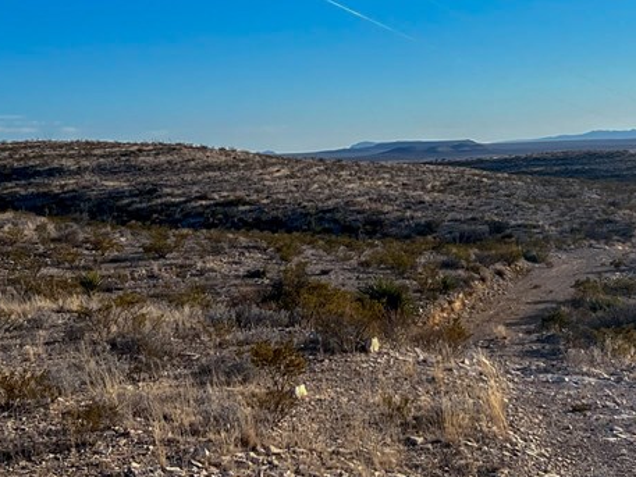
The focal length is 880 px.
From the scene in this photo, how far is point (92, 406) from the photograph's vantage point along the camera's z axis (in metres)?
9.52

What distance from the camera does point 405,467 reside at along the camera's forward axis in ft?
26.5

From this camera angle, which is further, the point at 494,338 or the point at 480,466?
the point at 494,338

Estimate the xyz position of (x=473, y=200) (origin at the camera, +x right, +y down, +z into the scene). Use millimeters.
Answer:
(9477, -2267, 52633)

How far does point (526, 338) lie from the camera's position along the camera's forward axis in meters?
18.7

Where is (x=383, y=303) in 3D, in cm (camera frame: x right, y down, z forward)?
(143, 139, 1897)

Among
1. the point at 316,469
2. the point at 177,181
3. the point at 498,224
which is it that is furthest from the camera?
the point at 177,181

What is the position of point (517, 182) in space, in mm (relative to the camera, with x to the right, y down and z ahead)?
(15675, -4351, 67888)

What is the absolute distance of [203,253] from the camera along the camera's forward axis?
30.6 meters

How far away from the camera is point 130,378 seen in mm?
11682

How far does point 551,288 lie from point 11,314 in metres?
16.2

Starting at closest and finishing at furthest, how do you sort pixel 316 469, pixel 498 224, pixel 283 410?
pixel 316 469, pixel 283 410, pixel 498 224

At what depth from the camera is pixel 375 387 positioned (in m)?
11.6

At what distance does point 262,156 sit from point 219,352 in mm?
65508

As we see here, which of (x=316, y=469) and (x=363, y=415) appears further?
(x=363, y=415)

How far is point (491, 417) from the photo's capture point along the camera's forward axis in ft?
31.6

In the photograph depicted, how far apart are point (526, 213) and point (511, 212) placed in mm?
838

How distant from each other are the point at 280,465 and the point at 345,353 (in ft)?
19.1

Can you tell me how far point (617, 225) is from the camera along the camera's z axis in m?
43.7

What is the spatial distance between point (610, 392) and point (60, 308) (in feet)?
36.8

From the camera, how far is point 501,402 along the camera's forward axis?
1032 cm

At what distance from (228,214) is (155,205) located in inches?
212

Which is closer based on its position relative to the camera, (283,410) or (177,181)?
(283,410)
